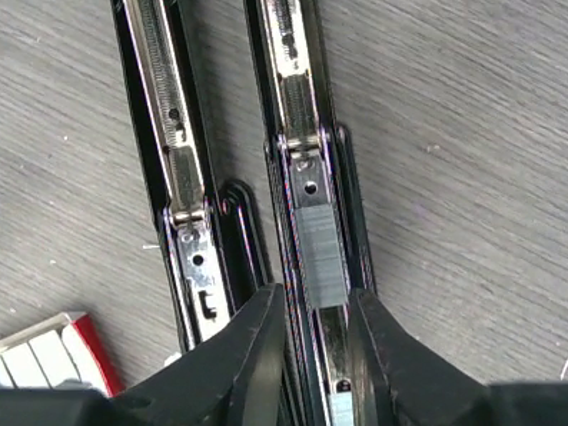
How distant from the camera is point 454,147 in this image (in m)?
0.204

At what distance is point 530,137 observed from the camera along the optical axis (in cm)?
20.0

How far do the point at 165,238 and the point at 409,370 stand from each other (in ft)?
0.396

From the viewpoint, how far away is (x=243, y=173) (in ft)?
0.705

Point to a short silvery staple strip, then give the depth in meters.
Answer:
[322, 248], 0.183 meters

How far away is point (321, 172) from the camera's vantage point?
18.2cm

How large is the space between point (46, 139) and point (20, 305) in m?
0.068

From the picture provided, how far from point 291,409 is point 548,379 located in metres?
0.101

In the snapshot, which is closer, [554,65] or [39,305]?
[554,65]

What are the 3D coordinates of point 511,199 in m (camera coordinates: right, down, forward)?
(0.085, -0.005, 0.203)

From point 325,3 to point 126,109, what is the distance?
0.275 ft

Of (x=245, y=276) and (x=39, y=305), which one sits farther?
(x=39, y=305)

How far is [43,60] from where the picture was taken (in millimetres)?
219

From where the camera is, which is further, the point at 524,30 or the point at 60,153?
the point at 60,153

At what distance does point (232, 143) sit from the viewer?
0.214m

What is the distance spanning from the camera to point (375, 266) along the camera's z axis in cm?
21.3

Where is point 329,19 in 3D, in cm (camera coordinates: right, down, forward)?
(1.7, -7.0, 20.5)

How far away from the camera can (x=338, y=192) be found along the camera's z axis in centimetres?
18.3
